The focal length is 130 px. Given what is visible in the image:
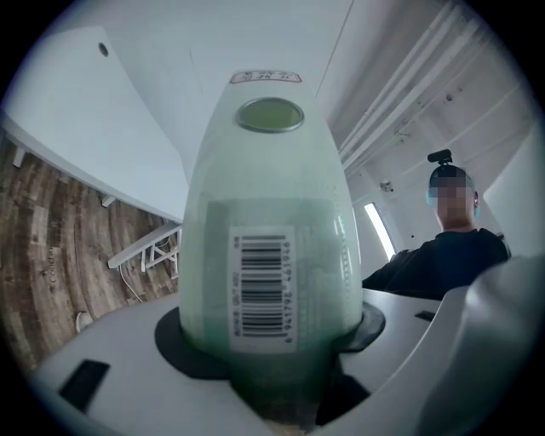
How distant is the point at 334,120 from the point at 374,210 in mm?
1432

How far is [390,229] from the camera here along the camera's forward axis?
6.023 ft

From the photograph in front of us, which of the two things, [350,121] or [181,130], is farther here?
[350,121]

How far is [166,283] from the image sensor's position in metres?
0.883

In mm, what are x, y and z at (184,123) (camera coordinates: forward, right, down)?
(697, -636, -693)

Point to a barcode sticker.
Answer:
[262,288]

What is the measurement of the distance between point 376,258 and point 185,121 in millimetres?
3451

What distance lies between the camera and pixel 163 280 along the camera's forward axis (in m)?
0.858

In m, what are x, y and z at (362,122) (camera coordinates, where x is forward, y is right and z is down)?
(1.098, 1.040, -1.114)

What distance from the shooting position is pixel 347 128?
5.600ft

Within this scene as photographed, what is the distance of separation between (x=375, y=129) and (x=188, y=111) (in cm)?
183.6

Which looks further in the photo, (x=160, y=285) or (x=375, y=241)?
(x=375, y=241)

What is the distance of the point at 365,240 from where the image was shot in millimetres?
2328

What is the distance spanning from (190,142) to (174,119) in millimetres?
252

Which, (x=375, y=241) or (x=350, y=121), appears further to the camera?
(x=375, y=241)

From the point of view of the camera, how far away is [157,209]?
32.7cm

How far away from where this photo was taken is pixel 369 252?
2265 millimetres

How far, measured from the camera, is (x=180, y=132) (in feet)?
2.450
